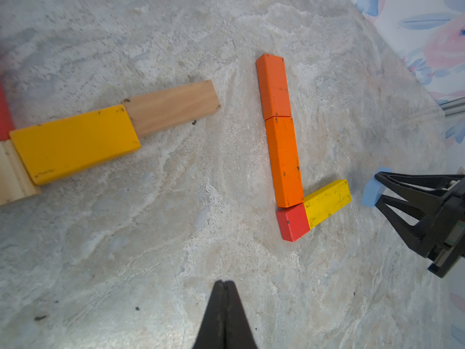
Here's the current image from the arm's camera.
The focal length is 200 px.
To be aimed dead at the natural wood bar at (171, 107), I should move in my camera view up.
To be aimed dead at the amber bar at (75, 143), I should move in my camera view up.
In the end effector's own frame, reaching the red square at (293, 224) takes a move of 3 in right, 2 in down and 4 in forward.
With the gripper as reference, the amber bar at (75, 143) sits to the left.
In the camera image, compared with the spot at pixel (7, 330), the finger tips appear higher.
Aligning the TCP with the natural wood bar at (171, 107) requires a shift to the left.
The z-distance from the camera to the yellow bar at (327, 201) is 9 in.
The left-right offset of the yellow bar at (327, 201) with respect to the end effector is 5 in right.
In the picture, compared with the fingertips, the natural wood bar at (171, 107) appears higher.
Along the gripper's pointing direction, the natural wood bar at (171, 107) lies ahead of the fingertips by 4 in.
